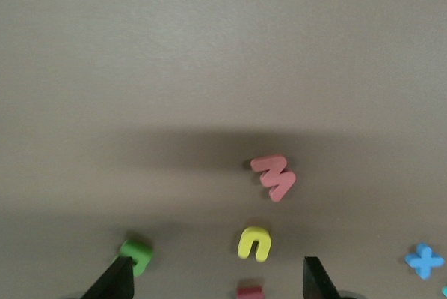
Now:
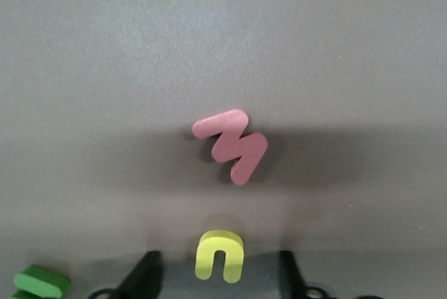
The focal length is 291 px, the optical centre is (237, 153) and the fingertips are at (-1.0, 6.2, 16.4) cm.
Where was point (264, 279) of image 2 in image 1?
[281, 259]
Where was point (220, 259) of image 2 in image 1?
[254, 246]
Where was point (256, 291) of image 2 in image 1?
[273, 267]
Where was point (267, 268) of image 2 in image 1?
[283, 253]
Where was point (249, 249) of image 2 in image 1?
[274, 239]
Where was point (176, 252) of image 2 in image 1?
[226, 239]
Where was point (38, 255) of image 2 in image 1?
[129, 231]
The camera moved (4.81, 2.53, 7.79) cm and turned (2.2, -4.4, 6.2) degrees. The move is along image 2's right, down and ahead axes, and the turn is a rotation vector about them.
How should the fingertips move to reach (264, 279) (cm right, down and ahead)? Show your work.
In image 1: (281, 259)
Lens distortion: small
Without the rotation = (281, 259) rotated by (-2.2, 4.4, -6.2) degrees = (317, 267)
Shift in x = 317 - 264 = 53 px
Pixels from centre = 317 - 237 = 80 px
Depth = (focal length × move right - pixels from centre × move ahead) / shift = (291 × 4.81 - 80 × 7.79) / 53 = (1399.71 - 623.2) / 53 = 776.51 / 53 = 14.7 cm
Right of the camera = (x - centre x) × depth / focal length = (264 - 237) × 14.7 / 291 = 1.4 cm
Down from the camera = (y - centre y) × depth / focal length = (279 - 153) × 14.7 / 291 = 6.4 cm
Offset = (right, down, depth) - fingertips = (1.4, 6.4, 14.7) - (-1.0, 6.2, 16.4) = (2.4, 0.2, -1.7) cm
Between the fingers? maybe
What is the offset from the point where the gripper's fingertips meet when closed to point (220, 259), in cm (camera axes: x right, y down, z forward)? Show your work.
In image 1: (254, 246)
Lens distortion: small
Without the rotation = (254, 246) rotated by (-2.2, 4.4, -6.2) degrees = (288, 256)
Shift in x = 288 - 220 = 68 px
Pixels from centre = 288 - 237 = 51 px
Depth = (focal length × move right - pixels from centre × move ahead) / shift = (291 × 4.81 - 51 × 7.79) / 68 = (1399.71 - 397.29) / 68 = 1002.42 / 68 = 14.7 cm
Right of the camera = (x - centre x) × depth / focal length = (220 - 237) × 14.7 / 291 = -0.9 cm
Down from the camera = (y - centre y) × depth / focal length = (259 - 153) × 14.7 / 291 = 5.4 cm
Offset = (right, down, depth) - fingertips = (-0.9, 5.4, 14.7) - (-1.0, 6.2, 16.4) = (0.1, -0.8, -1.7) cm
Between the fingers? yes
